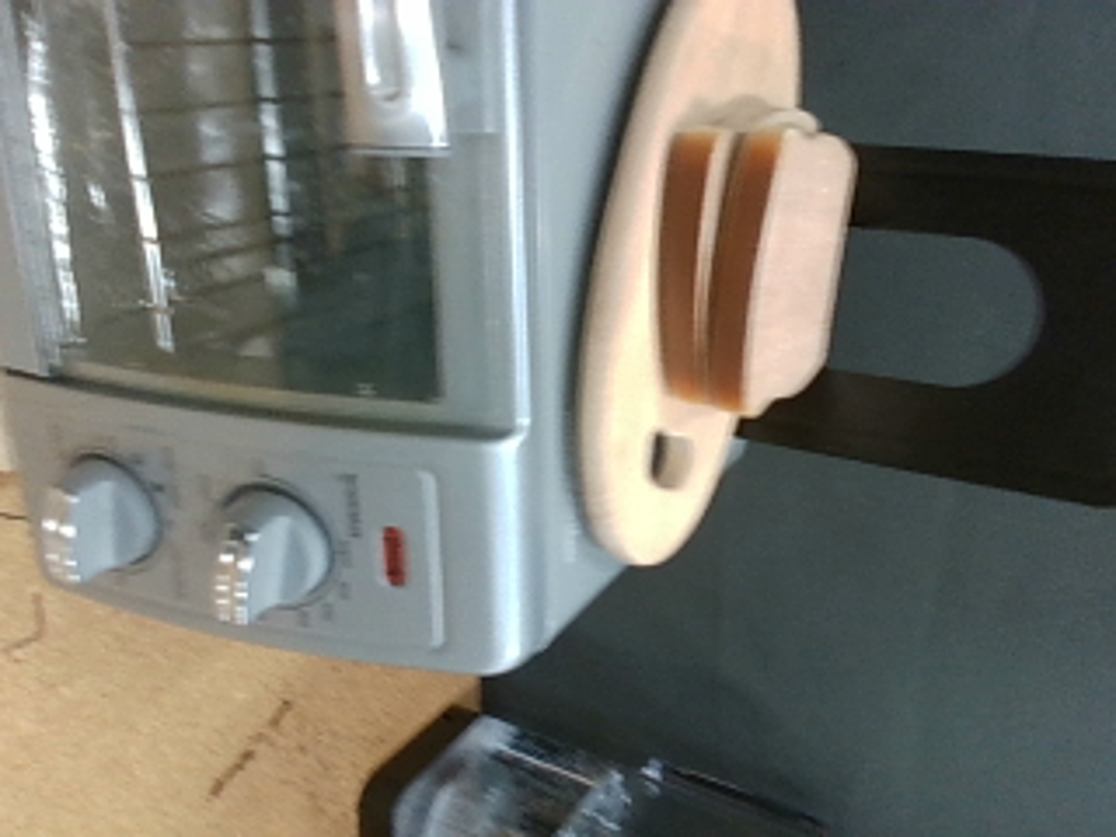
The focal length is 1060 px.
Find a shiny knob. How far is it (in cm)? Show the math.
Pixel: (273, 563)
Edges: (272, 493), (272, 605)
Size in pixels = 605 - 493 = 112 px
Actual size ≈ 3.4 cm
Distance = focal length × actual size / size in pixels = 1060 × 3.4 / 112 = 32.2 cm
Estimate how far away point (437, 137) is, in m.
0.23
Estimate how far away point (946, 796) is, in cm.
64.2
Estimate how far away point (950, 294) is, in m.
0.56
